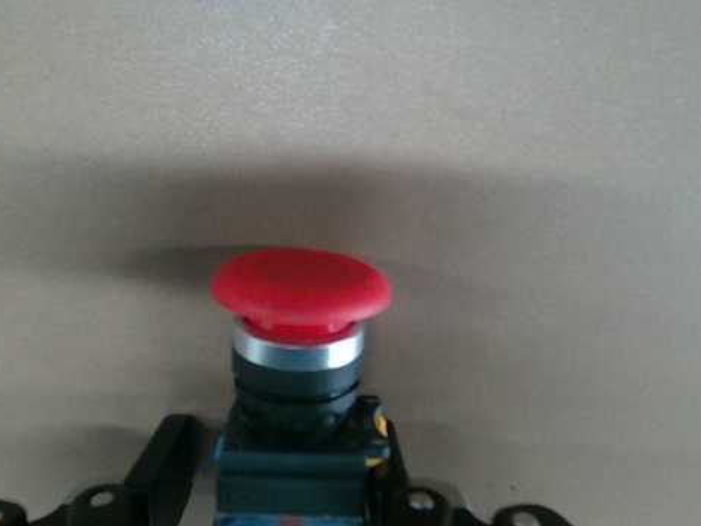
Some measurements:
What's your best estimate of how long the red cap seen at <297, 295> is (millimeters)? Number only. 37
